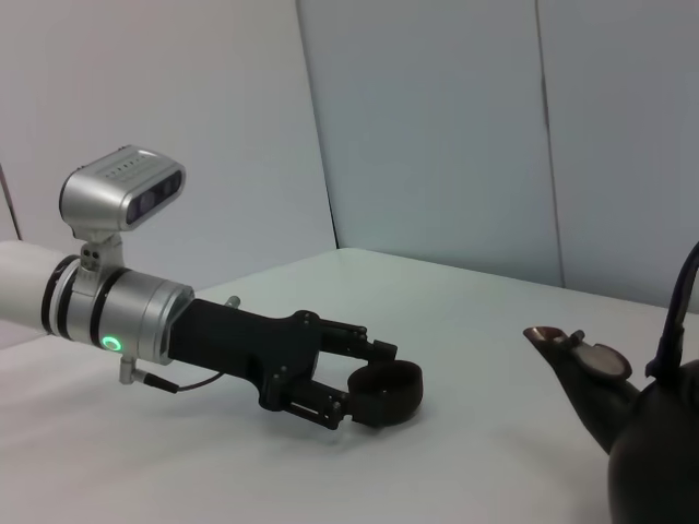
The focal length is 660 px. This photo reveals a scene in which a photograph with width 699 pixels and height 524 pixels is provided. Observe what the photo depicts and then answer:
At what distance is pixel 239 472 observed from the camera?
409 mm

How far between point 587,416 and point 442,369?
0.270 m

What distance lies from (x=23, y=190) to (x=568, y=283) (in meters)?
0.587

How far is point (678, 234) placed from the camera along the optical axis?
1.770 feet

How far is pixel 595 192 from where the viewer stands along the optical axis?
593 mm

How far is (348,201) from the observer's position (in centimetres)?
92.0

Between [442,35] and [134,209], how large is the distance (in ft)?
1.375

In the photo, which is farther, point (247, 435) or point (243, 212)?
point (243, 212)

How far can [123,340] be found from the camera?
0.424m

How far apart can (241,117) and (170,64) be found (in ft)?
0.351

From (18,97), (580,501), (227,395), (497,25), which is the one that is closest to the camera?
(580,501)

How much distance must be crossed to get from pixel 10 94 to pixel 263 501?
55.9 centimetres

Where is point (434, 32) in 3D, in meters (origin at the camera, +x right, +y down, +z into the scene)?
(0.081, -0.242, 0.696)

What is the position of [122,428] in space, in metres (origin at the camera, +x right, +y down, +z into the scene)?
(-0.175, 0.123, 0.498)

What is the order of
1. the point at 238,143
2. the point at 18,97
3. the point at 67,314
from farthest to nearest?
the point at 238,143 → the point at 18,97 → the point at 67,314

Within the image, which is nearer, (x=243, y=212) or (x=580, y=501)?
(x=580, y=501)

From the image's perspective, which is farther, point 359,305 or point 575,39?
point 359,305

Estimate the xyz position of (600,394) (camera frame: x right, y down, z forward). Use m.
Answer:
(0.085, 0.046, 0.233)

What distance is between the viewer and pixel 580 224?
617mm

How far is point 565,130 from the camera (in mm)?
599

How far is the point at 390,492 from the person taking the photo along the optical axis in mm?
362

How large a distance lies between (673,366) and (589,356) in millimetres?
27

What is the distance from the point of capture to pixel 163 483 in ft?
1.351
